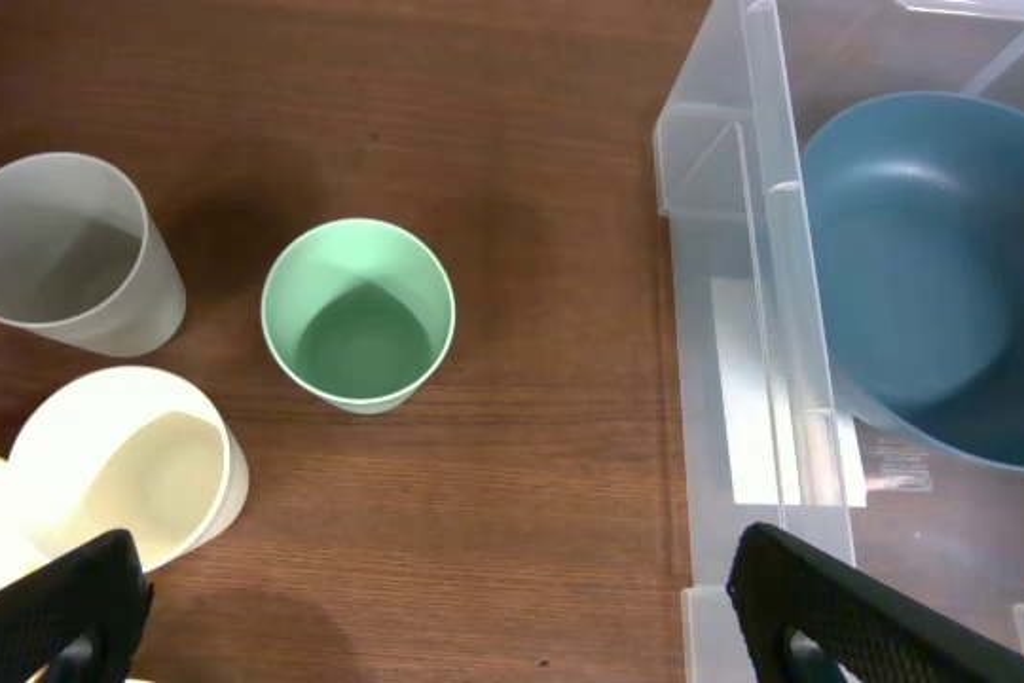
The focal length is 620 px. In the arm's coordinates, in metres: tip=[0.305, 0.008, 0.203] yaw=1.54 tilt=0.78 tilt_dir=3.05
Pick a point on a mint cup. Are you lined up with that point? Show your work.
Mint cup: pixel (357, 293)
Going straight down, the gripper lands at: (415, 552)
Error right in the picture ≈ -0.033 m
Error up in the picture ≈ 0.126 m
Picture right, in the arm's axes = (cos(yaw), sin(yaw)) = (cos(1.54), sin(1.54)) = (0.031, 1.000)
Picture up, in the arm's axes = (-sin(yaw), cos(yaw)) = (-1.000, 0.031)
Move = error right * picture right + error up * picture up = -0.033 * (0.031, 1.000) + 0.126 * (-1.000, 0.031) = (-0.127, -0.029) m
New position = tip + move = (0.305, 0.008) + (-0.127, -0.029) = (0.178, -0.021) m
Distance to move = sqrt((-0.127)^2 + (-0.029)^2) = 0.130 m
Lined up (within 0.02 m)? 0.130 >= 0.02, so no
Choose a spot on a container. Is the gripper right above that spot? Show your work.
Container: pixel (922, 515)
Going straight down, the gripper lands at: (415, 552)
Error right in the picture ≈ 0.266 m
Error up in the picture ≈ 0.019 m
Picture right, in the arm's axes = (cos(yaw), sin(yaw)) = (cos(1.54), sin(1.54)) = (0.031, 1.000)
Picture up, in the arm's axes = (-sin(yaw), cos(yaw)) = (-1.000, 0.031)
Move = error right * picture right + error up * picture up = 0.266 * (0.031, 1.000) + 0.019 * (-1.000, 0.031) = (-0.011, 0.267) m
New position = tip + move = (0.305, 0.008) + (-0.011, 0.267) = (0.294, 0.275) m
Distance to move = sqrt((-0.011)^2 + 0.267^2) = 0.267 m
Lined up (within 0.02 m)? 0.267 >= 0.02, so no
